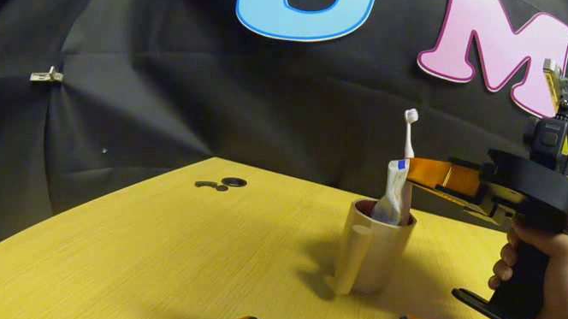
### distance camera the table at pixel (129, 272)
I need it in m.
Depth: 0.24 metres.

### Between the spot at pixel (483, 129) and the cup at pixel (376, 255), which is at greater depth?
The spot at pixel (483, 129) is deeper.

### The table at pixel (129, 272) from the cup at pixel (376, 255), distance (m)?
That's roughly 0.27 metres.

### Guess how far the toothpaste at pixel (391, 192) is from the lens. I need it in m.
Depth: 0.25 metres.

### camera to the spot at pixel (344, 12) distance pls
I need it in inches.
Looks like 18 inches.

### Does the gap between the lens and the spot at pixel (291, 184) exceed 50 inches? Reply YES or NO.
NO.

